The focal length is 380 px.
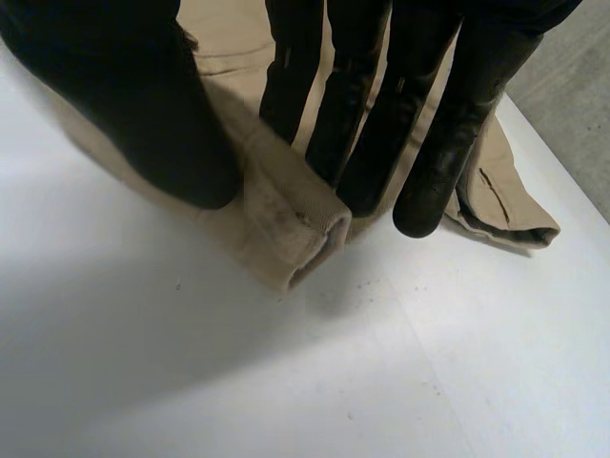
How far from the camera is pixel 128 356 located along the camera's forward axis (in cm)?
10.1

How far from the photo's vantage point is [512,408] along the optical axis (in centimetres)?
17.7

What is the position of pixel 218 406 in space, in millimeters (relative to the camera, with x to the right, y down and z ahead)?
(-24, 52, 107)

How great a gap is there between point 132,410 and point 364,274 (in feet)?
0.349

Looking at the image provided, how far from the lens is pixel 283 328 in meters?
0.131

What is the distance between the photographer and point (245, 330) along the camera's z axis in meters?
0.123

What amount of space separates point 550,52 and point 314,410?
2.283 ft

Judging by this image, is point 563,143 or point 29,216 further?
point 563,143

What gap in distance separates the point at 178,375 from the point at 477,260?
191mm

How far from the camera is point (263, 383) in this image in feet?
0.385

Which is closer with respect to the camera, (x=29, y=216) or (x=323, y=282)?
(x=29, y=216)

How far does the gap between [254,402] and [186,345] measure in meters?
0.027

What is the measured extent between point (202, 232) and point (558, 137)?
647 millimetres

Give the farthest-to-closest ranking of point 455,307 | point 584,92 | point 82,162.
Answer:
1. point 584,92
2. point 455,307
3. point 82,162

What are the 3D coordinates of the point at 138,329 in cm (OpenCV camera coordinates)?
(-4.7, 3.0, 10.7)

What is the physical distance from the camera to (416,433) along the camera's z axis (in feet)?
0.456

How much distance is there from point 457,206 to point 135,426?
214 mm

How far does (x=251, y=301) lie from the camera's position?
13.0cm

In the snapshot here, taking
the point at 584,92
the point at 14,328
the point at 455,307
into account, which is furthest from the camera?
the point at 584,92

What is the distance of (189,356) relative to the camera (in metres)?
0.110

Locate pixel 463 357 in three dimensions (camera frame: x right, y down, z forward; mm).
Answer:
(77, 62, 176)

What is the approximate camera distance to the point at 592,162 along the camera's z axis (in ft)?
1.824
